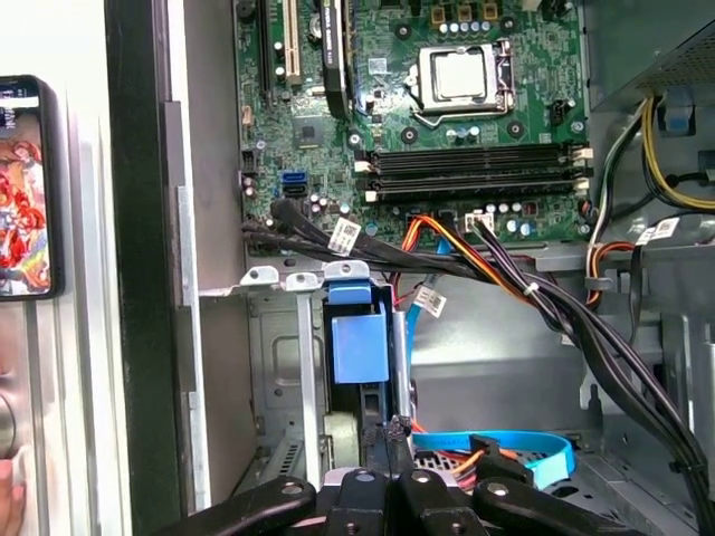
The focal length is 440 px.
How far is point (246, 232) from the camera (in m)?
0.285
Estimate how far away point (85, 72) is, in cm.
33.5
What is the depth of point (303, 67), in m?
0.311
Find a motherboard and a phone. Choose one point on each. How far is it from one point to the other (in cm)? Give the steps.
Motherboard: at (388, 112), depth ≈ 31.1 cm
Phone: at (30, 276), depth ≈ 32.5 cm
Offset in the image plane ≈ 28.9 cm
Depth offset = 32.5 - 31.1 = 1.4 cm
Total distance = √(offset in the image plane² + depth offset²) = √(28.9² + 1.4²) = 28.9 cm
